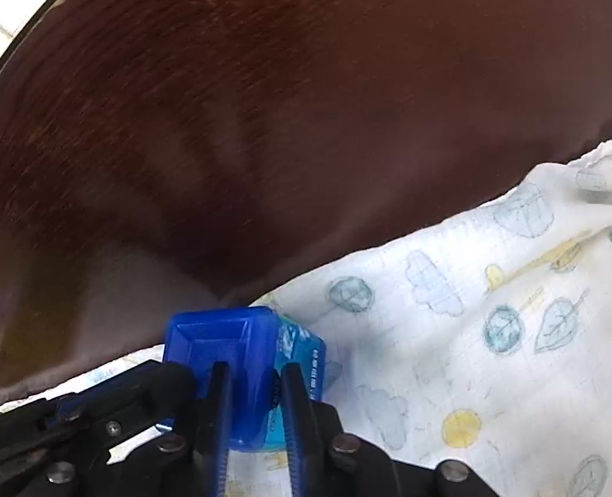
The depth at point <485, 137> is 12cm.
The depth at point <442, 162> is 12cm.
The depth at point <337, 290> is 16cm.
The depth at point <356, 166> is 12cm.
